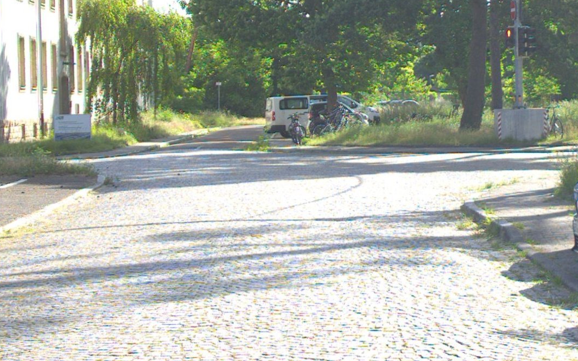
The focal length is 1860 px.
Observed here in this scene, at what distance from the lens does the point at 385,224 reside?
22.8m

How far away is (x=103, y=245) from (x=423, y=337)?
895 cm

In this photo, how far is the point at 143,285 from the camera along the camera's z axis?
50.9 feet

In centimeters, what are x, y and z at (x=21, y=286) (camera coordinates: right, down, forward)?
(-227, 90, 1591)

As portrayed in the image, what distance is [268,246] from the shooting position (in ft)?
64.2

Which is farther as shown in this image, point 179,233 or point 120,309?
point 179,233

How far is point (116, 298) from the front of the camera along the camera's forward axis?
14729 millimetres

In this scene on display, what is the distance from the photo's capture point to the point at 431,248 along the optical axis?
1890 centimetres

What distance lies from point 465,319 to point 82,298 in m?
3.32

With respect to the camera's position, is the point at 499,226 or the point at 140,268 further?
the point at 499,226

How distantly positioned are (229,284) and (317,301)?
5.09 ft

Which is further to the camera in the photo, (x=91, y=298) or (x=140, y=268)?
(x=140, y=268)

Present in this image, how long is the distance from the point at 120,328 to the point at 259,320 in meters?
0.95

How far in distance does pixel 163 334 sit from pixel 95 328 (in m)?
0.52

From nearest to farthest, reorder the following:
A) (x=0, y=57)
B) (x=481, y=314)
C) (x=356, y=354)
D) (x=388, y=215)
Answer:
(x=356, y=354), (x=481, y=314), (x=388, y=215), (x=0, y=57)

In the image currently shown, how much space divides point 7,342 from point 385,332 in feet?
7.99

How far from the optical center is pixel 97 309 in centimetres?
1388

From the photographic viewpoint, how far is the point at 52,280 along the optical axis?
16.3 meters

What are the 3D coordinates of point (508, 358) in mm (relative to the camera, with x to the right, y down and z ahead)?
(1308, 1051, 11092)

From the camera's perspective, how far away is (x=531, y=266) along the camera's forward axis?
56.9 feet

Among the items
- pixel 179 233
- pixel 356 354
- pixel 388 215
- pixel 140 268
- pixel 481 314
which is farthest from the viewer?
pixel 388 215

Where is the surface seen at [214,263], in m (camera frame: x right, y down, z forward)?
(-0.71, 0.78, 17.64)

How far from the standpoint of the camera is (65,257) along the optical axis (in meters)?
19.0
